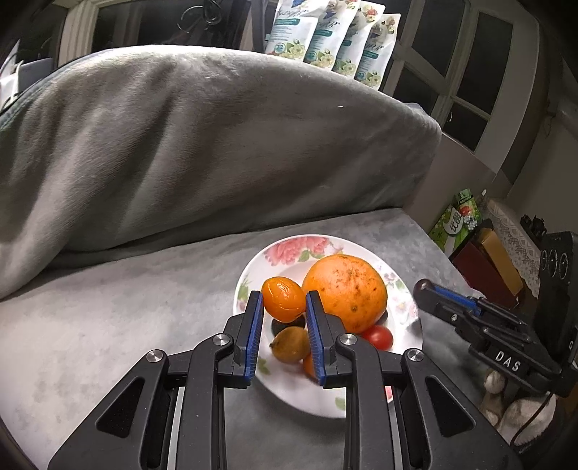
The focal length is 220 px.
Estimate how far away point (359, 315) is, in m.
0.153
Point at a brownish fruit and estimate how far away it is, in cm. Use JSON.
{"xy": [289, 344], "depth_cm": 13.9}
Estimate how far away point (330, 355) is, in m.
0.073
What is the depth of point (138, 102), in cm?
11.0
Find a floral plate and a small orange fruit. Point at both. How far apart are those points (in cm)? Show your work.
Floral plate: pixel (249, 275), depth ≈ 18.4 cm
Small orange fruit: pixel (284, 304), depth ≈ 11.9 cm
Offset across the image ≈ 3.0 cm
Depth offset = 18.4 − 11.9 = 6.5 cm
Straight-line distance = √(offset across the image² + depth offset²) = √(3.0² + 6.5²) = 7.2 cm
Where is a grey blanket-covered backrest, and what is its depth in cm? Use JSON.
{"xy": [181, 145], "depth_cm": 14.8}
